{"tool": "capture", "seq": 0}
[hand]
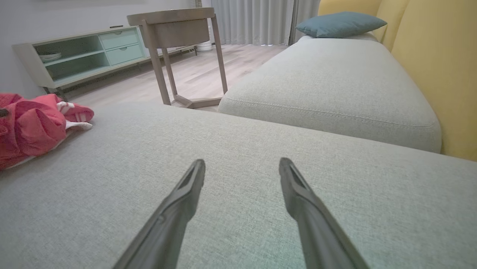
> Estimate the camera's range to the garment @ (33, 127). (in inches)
9.6
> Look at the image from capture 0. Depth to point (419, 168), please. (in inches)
8.2
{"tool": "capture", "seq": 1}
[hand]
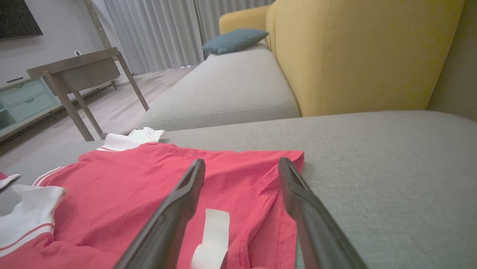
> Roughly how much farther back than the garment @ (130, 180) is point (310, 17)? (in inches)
6.0
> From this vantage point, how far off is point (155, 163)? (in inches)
11.4
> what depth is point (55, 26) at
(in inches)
88.5
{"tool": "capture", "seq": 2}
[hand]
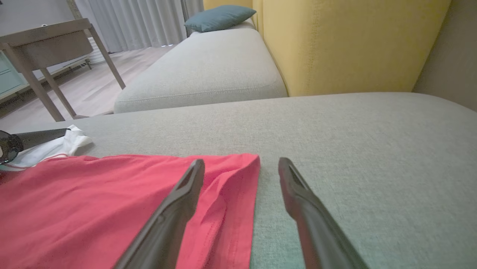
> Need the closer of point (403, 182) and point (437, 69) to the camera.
point (403, 182)
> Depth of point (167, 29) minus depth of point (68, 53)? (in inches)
92.7
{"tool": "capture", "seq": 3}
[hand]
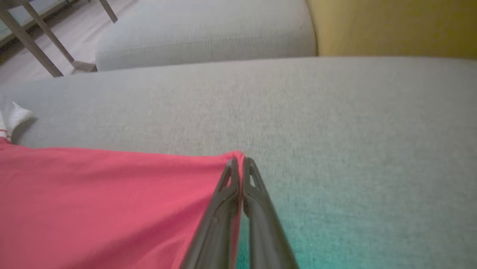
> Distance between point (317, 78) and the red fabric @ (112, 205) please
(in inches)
9.0
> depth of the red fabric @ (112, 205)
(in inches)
5.1
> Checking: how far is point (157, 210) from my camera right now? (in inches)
4.8
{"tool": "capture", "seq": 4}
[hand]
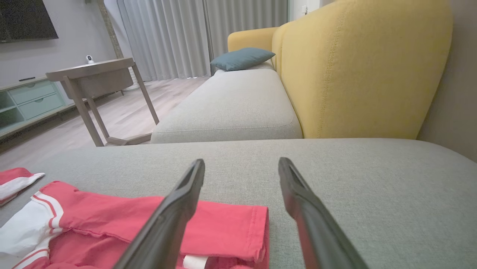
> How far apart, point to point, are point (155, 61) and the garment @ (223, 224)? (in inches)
167.4
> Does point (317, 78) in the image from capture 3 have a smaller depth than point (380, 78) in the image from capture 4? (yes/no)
yes
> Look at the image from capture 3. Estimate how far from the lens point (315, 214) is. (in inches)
4.7
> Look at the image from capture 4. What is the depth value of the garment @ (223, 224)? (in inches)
8.6
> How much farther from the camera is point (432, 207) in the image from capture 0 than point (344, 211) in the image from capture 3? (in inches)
1.6
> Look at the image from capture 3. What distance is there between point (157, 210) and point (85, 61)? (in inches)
62.8
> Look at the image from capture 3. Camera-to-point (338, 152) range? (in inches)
5.6
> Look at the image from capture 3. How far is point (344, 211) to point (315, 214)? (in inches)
0.8
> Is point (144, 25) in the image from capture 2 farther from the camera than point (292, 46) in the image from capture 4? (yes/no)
yes
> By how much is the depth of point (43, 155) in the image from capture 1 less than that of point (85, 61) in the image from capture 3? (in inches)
29.5
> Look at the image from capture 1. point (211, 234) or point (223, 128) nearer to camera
point (211, 234)
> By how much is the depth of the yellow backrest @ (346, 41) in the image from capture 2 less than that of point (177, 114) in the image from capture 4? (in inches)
13.5
